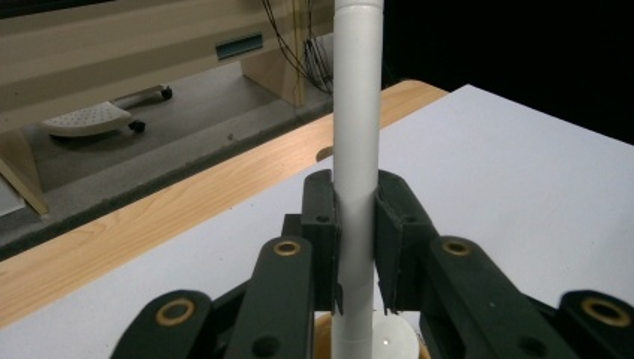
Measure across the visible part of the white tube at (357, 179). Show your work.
Actual size ~ 1.3 cm
Opposite edges: (332, 178), (377, 180)
Size in the image = sqrt((377 - 332)**2 + (180 - 178)**2) = 45 px
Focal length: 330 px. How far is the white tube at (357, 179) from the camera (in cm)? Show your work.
Depth = focal length * actual size / size in the image = 330 * 1.3 / 45 = 9.5 cm
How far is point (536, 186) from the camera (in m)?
0.324
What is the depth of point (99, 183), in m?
1.306
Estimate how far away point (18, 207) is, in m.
1.124
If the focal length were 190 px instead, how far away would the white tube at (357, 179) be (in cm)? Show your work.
Depth = focal length * actual size / size in the image = 190 * 1.3 / 45 = 5.5 cm
